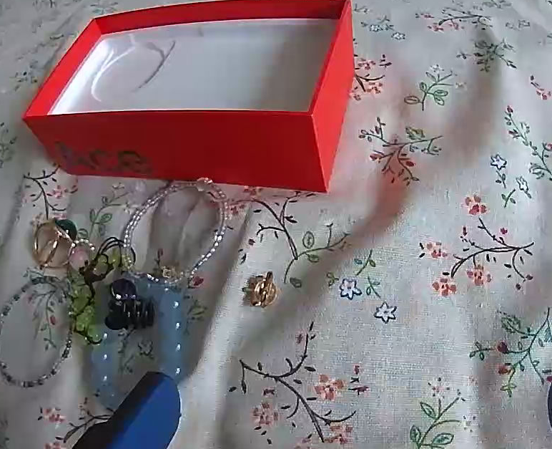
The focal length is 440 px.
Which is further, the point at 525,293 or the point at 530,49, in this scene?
the point at 530,49

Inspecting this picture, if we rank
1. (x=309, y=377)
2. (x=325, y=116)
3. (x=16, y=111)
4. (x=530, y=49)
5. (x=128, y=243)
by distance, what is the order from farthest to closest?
(x=16, y=111)
(x=530, y=49)
(x=128, y=243)
(x=325, y=116)
(x=309, y=377)

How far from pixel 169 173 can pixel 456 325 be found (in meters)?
0.169

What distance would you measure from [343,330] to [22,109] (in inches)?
12.13

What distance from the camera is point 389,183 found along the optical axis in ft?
0.717

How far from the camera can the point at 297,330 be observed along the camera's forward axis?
18.5cm

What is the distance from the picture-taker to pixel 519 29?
27.6 centimetres

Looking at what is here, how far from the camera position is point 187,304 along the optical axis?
0.201m

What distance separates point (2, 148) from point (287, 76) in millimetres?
237

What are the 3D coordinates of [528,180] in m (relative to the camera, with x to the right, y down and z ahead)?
(0.133, -0.025, 0.208)

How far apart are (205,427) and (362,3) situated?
30.9 centimetres

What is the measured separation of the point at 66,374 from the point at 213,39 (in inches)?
7.94

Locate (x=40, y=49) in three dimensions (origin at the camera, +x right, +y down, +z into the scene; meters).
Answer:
(-0.238, -0.169, 0.365)

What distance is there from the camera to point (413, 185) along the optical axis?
8.10 inches

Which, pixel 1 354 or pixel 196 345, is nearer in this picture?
pixel 196 345

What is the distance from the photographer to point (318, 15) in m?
0.228

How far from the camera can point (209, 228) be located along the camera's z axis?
0.219m

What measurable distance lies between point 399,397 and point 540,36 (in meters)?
0.275

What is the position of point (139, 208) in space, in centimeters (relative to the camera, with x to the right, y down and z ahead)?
(-7.8, -1.0, 24.3)

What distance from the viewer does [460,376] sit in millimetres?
167

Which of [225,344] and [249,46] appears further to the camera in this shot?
[249,46]

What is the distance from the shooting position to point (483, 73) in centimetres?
25.0

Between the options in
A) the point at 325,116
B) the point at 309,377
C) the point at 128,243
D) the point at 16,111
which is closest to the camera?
the point at 309,377
